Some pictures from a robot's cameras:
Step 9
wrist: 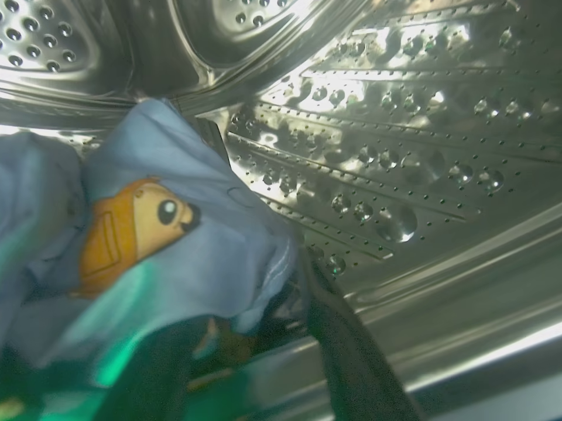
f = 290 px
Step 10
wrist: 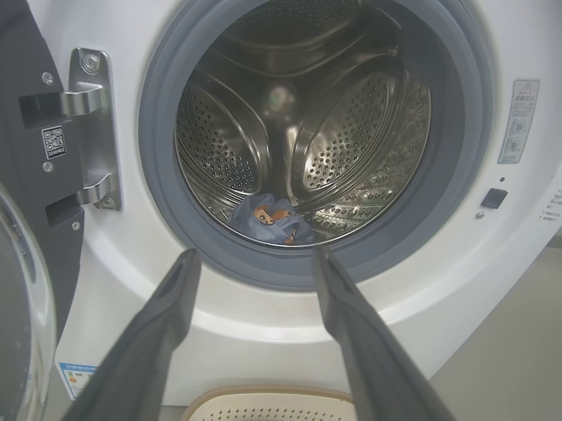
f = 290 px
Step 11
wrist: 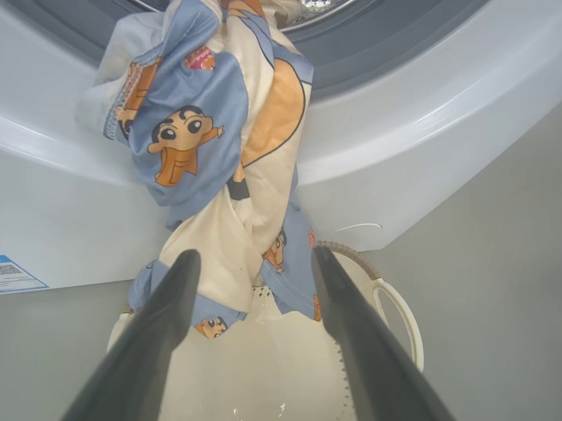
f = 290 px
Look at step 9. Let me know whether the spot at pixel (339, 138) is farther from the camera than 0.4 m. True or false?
false
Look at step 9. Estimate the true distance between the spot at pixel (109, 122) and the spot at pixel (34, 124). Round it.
0.06 m
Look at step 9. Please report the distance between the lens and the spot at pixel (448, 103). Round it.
0.20 m
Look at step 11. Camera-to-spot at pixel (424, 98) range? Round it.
0.26 m
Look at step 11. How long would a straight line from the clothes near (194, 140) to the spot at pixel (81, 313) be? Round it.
0.35 m
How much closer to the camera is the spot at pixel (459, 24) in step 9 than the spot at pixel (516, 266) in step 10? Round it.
0.15 m
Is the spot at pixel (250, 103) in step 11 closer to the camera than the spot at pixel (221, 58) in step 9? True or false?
true
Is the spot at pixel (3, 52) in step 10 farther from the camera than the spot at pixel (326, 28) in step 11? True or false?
false
